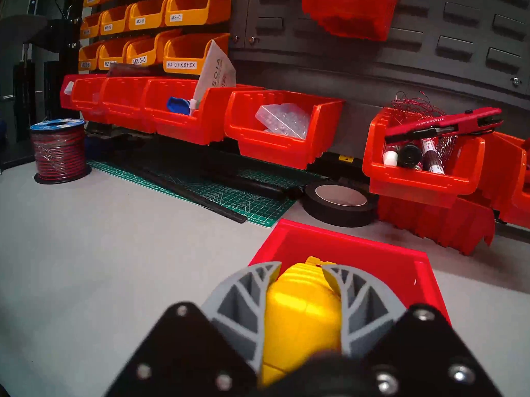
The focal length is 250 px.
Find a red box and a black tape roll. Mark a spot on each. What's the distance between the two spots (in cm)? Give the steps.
Red box: at (277, 148), depth ≈ 25.8 cm
Black tape roll: at (335, 203), depth ≈ 34.5 cm
Gap across the image ≈ 9.3 cm
Depth gap = 34.5 − 25.8 = 8.7 cm
Total distance = √(gap across the image² + depth gap²) = √(9.3² + 8.7²) = 12.7 cm
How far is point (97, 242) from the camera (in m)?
0.23
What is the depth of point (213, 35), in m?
0.41
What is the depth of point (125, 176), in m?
0.38
